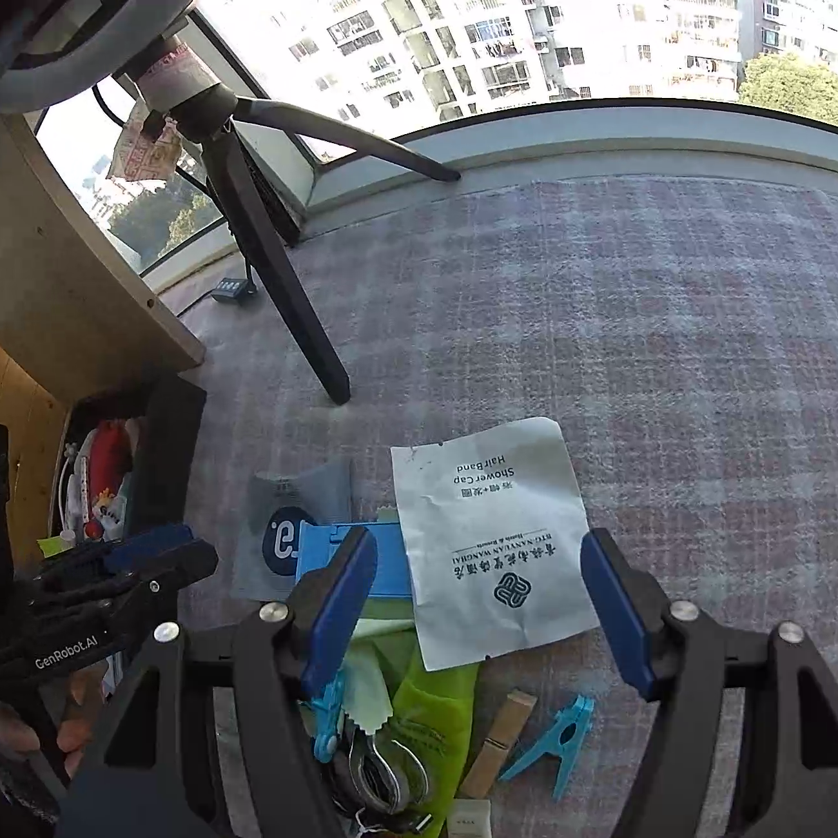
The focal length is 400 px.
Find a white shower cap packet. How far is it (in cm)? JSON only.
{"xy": [492, 516], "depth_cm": 15.5}
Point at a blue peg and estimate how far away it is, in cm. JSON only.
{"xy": [564, 740], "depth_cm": 12.0}
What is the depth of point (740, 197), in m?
0.18
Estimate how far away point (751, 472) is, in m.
0.14
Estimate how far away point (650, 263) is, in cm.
18.4
